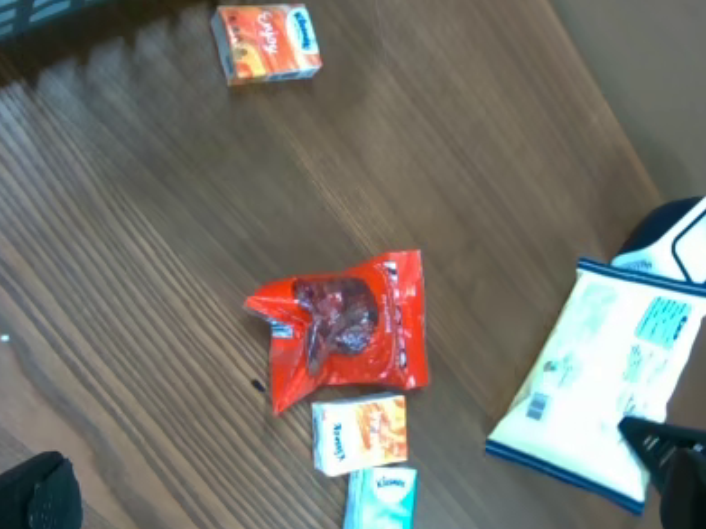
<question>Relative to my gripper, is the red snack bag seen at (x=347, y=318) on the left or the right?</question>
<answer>Left</answer>
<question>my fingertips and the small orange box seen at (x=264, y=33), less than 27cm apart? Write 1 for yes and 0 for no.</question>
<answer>0</answer>
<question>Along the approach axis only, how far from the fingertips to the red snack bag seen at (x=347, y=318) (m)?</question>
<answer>0.298m</answer>
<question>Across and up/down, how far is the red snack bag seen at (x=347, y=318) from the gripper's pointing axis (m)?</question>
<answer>0.017m to the left; 0.143m down</answer>
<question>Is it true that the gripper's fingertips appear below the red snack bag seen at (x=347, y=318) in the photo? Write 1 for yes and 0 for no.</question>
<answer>1</answer>
